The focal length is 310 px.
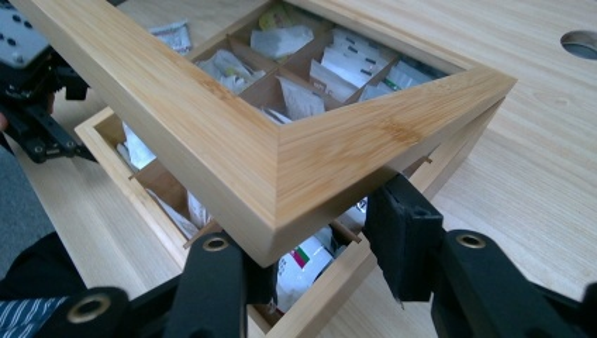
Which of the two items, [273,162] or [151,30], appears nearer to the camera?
[273,162]

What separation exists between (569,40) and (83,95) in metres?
0.528

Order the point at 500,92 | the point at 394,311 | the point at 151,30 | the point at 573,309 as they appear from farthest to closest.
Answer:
the point at 151,30
the point at 394,311
the point at 500,92
the point at 573,309

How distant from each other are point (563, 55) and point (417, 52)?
217 mm

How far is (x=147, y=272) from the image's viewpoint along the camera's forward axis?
247mm

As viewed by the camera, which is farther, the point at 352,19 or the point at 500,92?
the point at 352,19

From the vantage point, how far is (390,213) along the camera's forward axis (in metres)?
0.077

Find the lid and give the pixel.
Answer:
[233, 134]

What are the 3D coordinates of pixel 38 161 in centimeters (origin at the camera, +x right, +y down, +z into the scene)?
(-22.3, -0.6, 26.1)

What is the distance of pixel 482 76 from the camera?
0.194 m

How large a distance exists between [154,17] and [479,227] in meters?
0.487

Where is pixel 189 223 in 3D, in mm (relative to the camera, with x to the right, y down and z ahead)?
(-76, 38, 213)

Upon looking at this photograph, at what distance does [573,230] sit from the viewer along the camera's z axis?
230mm

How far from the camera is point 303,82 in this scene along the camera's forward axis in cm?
23.4

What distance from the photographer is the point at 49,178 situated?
12.13 inches

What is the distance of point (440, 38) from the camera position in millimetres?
354

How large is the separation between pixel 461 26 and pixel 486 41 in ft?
0.121

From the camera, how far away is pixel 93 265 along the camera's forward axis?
0.255 metres
